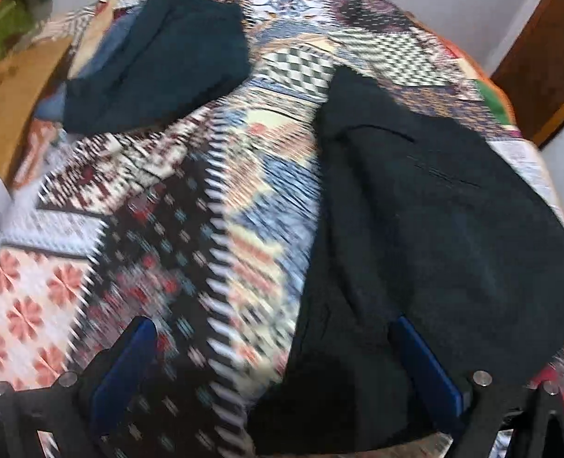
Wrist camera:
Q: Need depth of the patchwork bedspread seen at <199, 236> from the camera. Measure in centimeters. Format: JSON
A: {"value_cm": 15.6}
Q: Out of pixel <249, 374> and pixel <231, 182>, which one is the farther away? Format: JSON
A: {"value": "pixel <231, 182>"}
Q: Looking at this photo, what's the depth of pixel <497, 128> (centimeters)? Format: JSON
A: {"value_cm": 37.0}
